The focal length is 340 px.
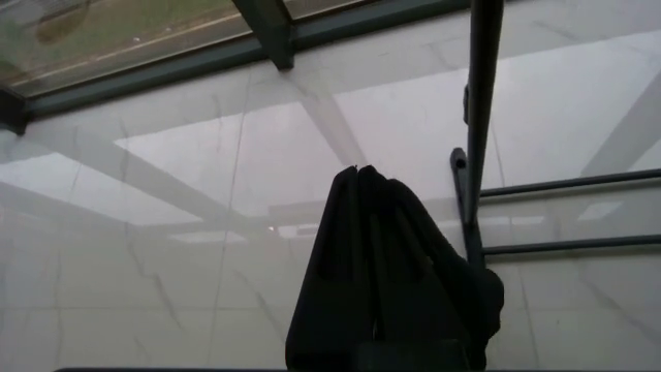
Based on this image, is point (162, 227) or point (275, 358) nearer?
point (275, 358)

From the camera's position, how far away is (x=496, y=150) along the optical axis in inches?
34.12

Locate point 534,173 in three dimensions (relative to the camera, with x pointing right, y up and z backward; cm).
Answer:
(50.9, 3.3, -82.0)

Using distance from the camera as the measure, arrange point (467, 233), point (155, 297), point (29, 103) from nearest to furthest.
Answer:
point (467, 233), point (155, 297), point (29, 103)

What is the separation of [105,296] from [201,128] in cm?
62.3

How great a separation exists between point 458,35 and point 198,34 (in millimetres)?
831

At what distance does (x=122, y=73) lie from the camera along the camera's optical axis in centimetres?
125.5

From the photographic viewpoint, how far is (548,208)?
0.79m

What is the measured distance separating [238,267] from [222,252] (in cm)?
7.0

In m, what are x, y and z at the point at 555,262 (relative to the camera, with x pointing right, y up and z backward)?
(0.510, -0.170, -0.745)

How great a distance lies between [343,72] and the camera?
108.2cm

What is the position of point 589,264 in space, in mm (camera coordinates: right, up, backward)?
(570, -167, -725)

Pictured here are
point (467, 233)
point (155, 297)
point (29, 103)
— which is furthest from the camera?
point (29, 103)

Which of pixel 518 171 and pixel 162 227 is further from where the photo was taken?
pixel 162 227

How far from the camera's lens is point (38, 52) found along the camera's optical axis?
3.894 ft

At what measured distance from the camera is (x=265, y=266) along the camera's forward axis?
948 mm

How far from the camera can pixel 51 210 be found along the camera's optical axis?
124.9 cm

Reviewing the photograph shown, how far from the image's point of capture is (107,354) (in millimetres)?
1007

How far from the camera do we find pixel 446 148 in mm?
910

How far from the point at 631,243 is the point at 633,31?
54.8 centimetres

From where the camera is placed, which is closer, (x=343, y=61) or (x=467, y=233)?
(x=467, y=233)

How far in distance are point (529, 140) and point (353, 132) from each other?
46.0cm

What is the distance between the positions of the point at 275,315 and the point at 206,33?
92.1cm
